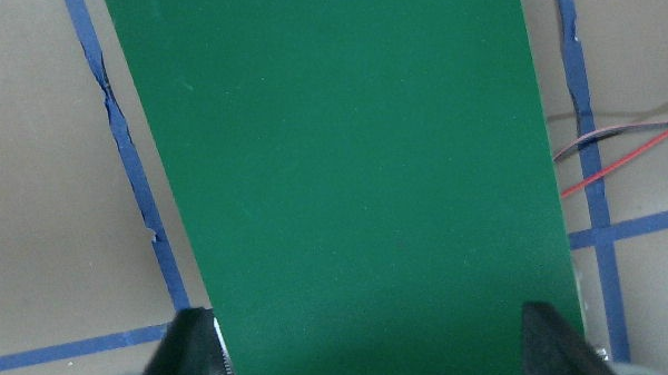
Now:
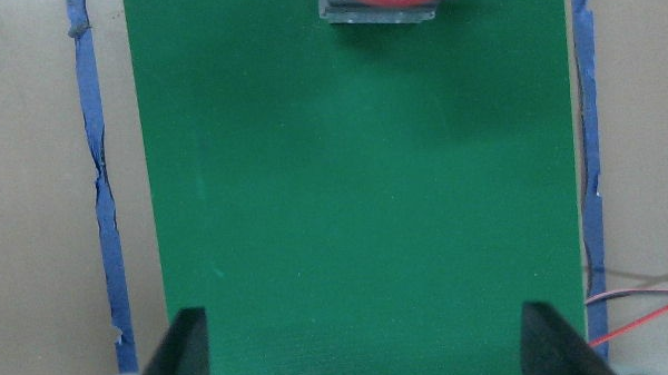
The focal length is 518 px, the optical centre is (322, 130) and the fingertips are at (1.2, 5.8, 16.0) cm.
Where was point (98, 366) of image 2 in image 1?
[142, 264]
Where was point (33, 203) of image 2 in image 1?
[56, 130]
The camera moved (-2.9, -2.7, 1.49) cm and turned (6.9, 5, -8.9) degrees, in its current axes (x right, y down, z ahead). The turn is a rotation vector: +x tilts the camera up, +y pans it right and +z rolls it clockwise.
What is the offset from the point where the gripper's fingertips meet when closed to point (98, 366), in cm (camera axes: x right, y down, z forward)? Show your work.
Match in image 1: (142, 264)
Lens distortion: small
Corrected for the turn = (142, 264) rotated by (-6.9, -5, 8.9) degrees = (56, 303)
Parallax in y = 303 - 366 = -63 px
Pixels from centre = 303 - 130 = 173 px
Depth = (focal length · move down - pixels from centre · move ahead) / parallax = (518 · (-2.7) - 173 · 1.49) / (-63) = (-1398.6 - 257.77) / (-63) = -1656.37 / (-63) = 26.3 cm
Right of the camera = (x - centre x) · depth / focal length = (98 - 322) · 26.3 / 518 = -11.4 cm
Down from the camera = (y - centre y) · depth / focal length = (366 - 130) · 26.3 / 518 = 12.0 cm
Offset = (right, down, depth) - fingertips = (-11.4, 12.0, 26.3) - (1.2, 5.8, 16.0) = (-12.6, 6.2, 10.3) cm
Between the fingers? no
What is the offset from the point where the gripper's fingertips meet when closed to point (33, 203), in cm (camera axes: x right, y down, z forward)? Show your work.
Match in image 1: (56, 130)
Lens distortion: small
Corrected for the turn = (56, 130) rotated by (-6.9, -5, 8.9) degrees = (-6, 147)
Parallax in y = 147 - 203 = -56 px
Pixels from centre = 147 - 130 = 17 px
Depth = (focal length · move down - pixels from centre · move ahead) / parallax = (518 · (-2.7) - 17 · 1.49) / (-56) = (-1398.6 - 25.33) / (-56) = -1423.93 / (-56) = 25.4 cm
Right of the camera = (x - centre x) · depth / focal length = (33 - 322) · 25.4 / 518 = -14.2 cm
Down from the camera = (y - centre y) · depth / focal length = (203 - 130) · 25.4 / 518 = 3.6 cm
Offset = (right, down, depth) - fingertips = (-14.2, 3.6, 25.4) - (1.2, 5.8, 16.0) = (-15.4, -2.2, 9.4) cm
Between the fingers? no
